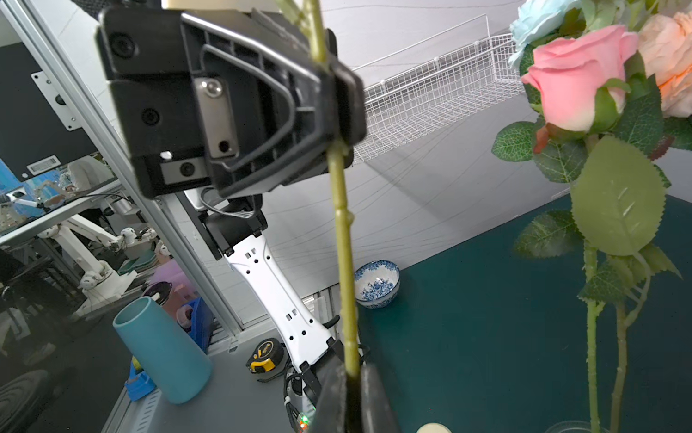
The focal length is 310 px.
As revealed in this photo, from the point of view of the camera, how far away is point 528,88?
206 millimetres

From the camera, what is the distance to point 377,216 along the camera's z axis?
0.75m

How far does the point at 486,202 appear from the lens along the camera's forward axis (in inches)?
30.63

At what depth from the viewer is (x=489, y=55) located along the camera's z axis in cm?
63.2

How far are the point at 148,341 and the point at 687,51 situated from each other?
79.2 cm

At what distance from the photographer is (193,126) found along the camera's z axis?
0.417 ft

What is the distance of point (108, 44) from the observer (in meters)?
0.10

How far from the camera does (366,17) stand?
1.919 feet

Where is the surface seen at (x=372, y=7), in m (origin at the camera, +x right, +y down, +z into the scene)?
(0.051, -0.373, 0.579)

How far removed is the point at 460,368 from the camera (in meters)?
0.52

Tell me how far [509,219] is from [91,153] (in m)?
1.03

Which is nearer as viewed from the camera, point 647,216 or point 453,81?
point 647,216

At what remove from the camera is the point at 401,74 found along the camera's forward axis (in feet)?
2.04

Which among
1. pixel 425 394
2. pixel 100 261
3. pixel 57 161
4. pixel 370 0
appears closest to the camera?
pixel 425 394

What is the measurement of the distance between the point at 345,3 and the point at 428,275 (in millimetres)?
557

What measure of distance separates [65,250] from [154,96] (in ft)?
4.52

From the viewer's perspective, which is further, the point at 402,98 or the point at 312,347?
the point at 402,98

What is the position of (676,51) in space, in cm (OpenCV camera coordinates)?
(21.2, -9.9, 19.0)

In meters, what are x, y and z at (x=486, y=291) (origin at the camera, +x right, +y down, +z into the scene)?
(0.284, 0.140, 0.623)

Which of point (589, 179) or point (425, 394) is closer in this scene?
point (589, 179)

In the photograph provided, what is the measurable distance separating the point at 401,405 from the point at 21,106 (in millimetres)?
903

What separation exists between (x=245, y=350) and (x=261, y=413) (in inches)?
6.80

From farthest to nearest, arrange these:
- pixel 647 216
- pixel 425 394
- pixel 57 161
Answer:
pixel 57 161 → pixel 425 394 → pixel 647 216
